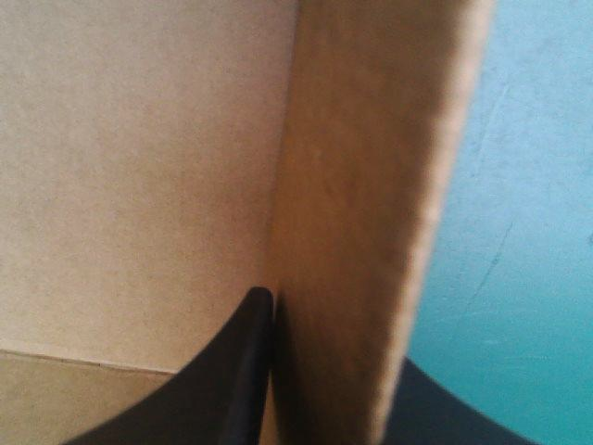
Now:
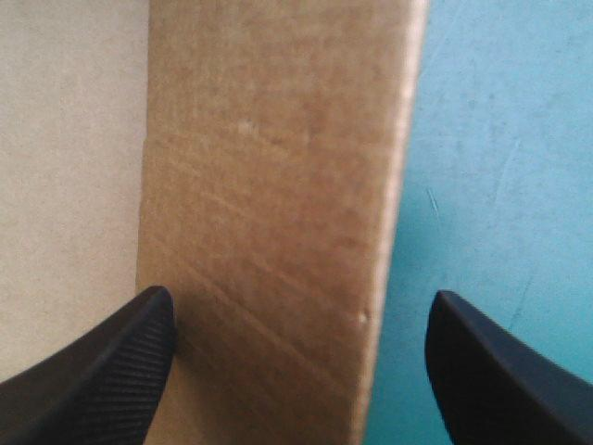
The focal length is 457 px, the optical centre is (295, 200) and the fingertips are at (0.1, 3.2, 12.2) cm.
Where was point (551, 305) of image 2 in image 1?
[529, 251]
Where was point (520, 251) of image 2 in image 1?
[501, 199]
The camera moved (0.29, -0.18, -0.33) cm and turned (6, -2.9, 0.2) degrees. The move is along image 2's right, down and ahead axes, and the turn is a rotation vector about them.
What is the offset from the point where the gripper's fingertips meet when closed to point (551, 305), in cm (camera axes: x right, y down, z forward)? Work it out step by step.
Match in image 1: (529, 251)
Lens distortion: small
Corrected for the turn = (529, 251) rotated by (-6, 2.9, -0.2) degrees = (564, 301)
Shift in x = 564 - 551 = 13 px
Pixels from centre = 564 - 295 = 269 px
Depth = (focal length * move right - pixels from centre * move ahead) / shift = (457 * 0.29 - 269 * (-0.33)) / 13 = (132.53 - (-88.77)) / 13 = 221.3 / 13 = 17.0 cm
Right of the camera = (x - centre x) * depth / focal length = (551 - 295) * 17.0 / 457 = 9.5 cm
Down from the camera = (y - centre y) * depth / focal length = (305 - 200) * 17.0 / 457 = 3.9 cm
Offset = (right, down, depth) - fingertips = (9.5, 3.9, 17.0) - (0.1, 3.2, 12.2) = (9.4, 0.7, 4.8) cm
Between the fingers? no
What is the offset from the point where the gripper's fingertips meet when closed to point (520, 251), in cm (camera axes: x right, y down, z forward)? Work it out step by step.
Match in image 1: (501, 199)
Lens distortion: small, but the parallax is too slight for a reliable depth
Depth ≈ 17.3 cm
Right of the camera = (x - centre x) * depth / focal length = (520 - 295) * 17.3 / 457 = 8.5 cm
Down from the camera = (y - centre y) * depth / focal length = (251 - 200) * 17.3 / 457 = 1.9 cm
Offset = (right, down, depth) - fingertips = (8.5, 1.9, 17.3) - (0.1, 3.2, 12.2) = (8.4, -1.3, 5.1) cm
Between the fingers? no
